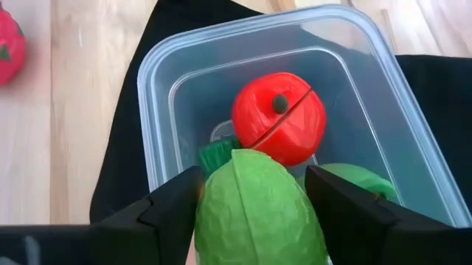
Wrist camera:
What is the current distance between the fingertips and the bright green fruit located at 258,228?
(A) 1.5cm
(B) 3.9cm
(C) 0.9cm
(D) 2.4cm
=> B
